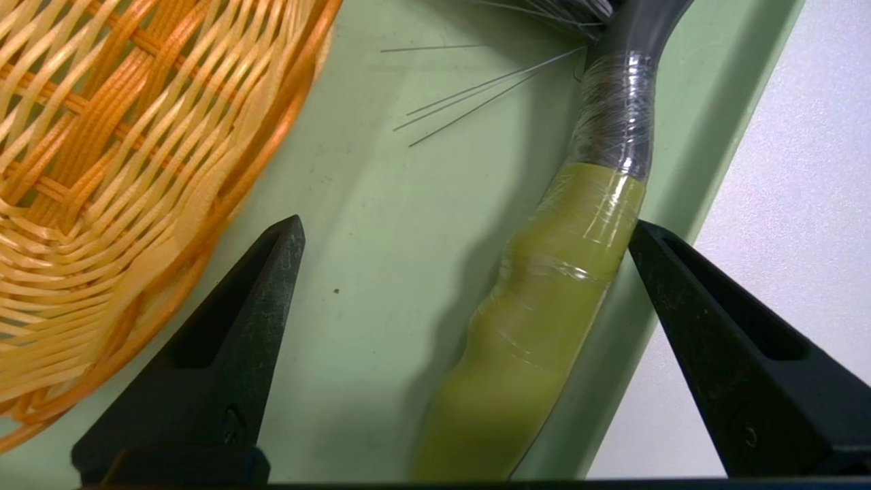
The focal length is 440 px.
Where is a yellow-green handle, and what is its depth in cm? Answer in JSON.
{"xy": [500, 390], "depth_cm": 10.4}
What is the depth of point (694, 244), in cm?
13.6
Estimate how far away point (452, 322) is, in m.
0.130
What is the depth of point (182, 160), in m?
0.109
